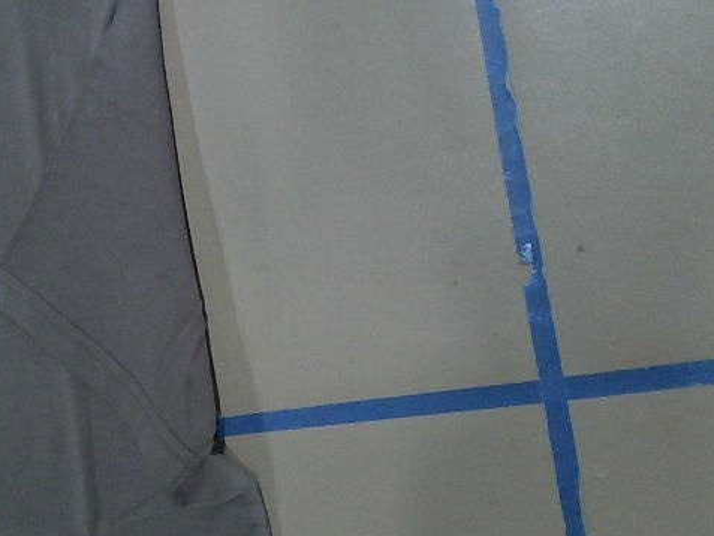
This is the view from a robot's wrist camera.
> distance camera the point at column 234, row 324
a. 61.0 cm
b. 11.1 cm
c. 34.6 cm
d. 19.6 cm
c
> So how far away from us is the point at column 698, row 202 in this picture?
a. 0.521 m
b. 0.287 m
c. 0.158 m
b
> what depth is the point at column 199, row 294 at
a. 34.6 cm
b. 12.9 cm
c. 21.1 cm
a
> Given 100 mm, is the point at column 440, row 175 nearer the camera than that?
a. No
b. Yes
a
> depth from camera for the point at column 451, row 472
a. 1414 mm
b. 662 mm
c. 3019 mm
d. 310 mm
d
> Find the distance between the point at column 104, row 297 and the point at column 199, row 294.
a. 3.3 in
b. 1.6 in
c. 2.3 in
c
